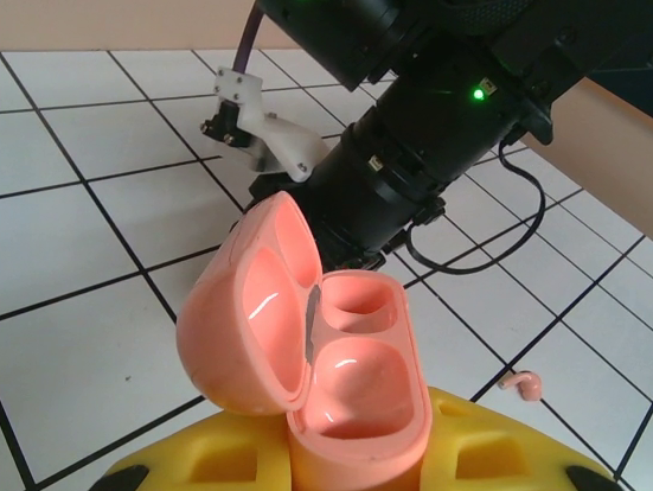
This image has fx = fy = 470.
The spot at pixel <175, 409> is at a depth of 10.4 inches.
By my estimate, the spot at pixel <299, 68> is 24.9 inches from the camera.
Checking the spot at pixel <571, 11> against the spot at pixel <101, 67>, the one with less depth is the spot at pixel <571, 11>.
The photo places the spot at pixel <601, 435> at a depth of 13.5 inches.
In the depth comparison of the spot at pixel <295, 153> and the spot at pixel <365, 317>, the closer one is the spot at pixel <365, 317>.
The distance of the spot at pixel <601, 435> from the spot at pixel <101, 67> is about 22.2 inches.
